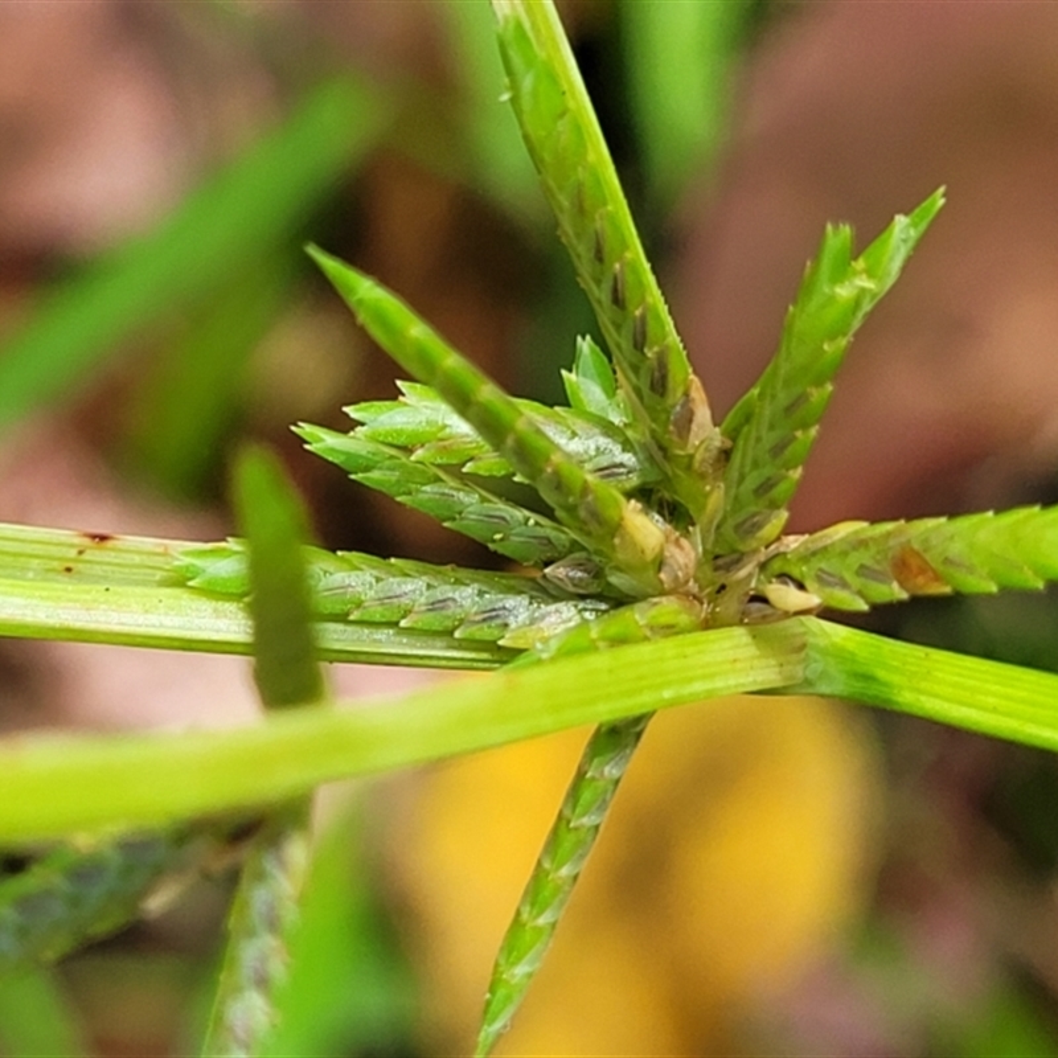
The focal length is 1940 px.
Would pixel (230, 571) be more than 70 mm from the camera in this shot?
no
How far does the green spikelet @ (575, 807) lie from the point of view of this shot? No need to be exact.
48 mm
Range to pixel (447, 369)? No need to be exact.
41 mm
